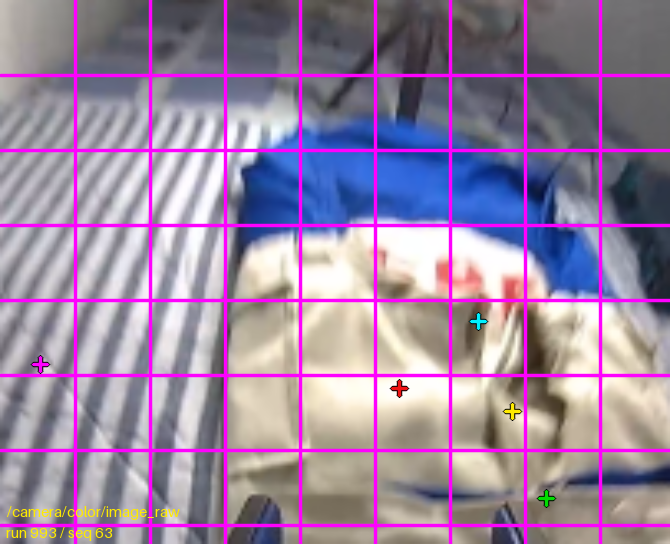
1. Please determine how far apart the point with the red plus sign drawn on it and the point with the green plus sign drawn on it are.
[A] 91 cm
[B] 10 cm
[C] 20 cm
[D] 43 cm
[B]
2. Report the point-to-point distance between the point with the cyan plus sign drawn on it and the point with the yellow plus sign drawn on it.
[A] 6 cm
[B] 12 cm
[A]
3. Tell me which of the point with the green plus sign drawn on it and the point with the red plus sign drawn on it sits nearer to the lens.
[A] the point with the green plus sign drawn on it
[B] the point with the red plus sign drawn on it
[A]
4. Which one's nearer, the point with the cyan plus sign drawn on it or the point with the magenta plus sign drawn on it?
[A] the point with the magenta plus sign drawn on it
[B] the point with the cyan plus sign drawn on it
[A]
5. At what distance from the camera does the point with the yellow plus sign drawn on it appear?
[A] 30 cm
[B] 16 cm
[A]
